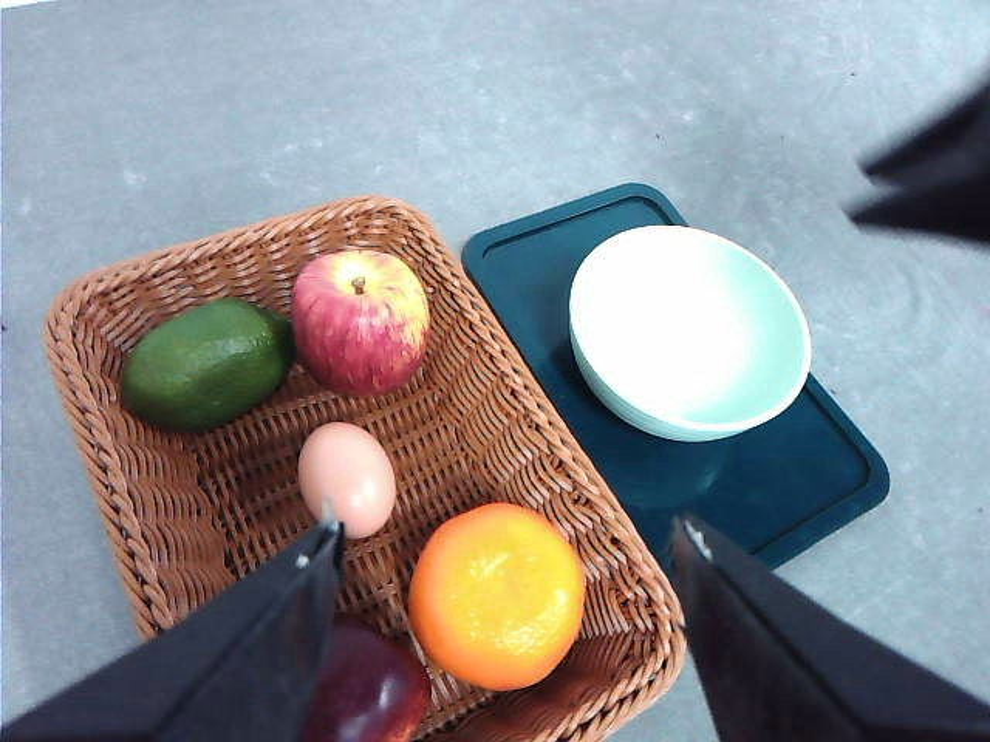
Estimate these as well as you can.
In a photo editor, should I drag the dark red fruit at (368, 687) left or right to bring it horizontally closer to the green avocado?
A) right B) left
B
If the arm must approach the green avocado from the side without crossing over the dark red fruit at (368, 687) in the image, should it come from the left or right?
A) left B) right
A
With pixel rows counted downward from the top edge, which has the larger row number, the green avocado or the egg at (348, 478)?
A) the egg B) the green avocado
A
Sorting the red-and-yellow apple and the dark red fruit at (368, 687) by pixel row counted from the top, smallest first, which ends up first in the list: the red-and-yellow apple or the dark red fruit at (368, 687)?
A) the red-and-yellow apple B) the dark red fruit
A
